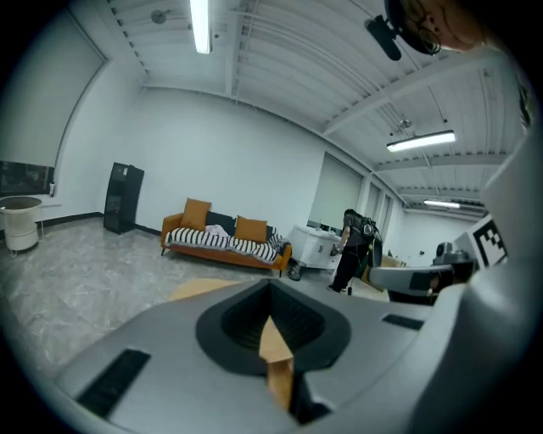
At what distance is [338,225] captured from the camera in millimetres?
2980

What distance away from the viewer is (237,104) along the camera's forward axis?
1.868m

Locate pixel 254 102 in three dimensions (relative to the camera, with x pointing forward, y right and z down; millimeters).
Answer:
(1782, -252, -1998)

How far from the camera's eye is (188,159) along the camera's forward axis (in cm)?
177.8

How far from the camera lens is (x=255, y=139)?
205.2cm

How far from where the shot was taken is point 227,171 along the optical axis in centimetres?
199.1

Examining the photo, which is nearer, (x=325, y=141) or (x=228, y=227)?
(x=228, y=227)

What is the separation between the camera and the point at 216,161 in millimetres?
1918

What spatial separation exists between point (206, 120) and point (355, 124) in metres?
2.667

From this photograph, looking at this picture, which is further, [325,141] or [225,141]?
[325,141]

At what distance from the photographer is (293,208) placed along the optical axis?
94.25 inches

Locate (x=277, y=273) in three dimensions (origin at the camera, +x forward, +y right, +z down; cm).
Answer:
(190.7, 11.8, 89.1)

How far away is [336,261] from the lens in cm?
228.2

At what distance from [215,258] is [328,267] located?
6.612 ft

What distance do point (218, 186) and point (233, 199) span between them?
0.335m

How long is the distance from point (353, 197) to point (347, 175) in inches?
24.15

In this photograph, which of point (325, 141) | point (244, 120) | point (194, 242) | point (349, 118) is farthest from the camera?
point (325, 141)

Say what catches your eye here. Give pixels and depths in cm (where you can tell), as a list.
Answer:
- tabletop (199, 291)
- standing person (352, 250)
- orange sofa (226, 241): 161.9 cm
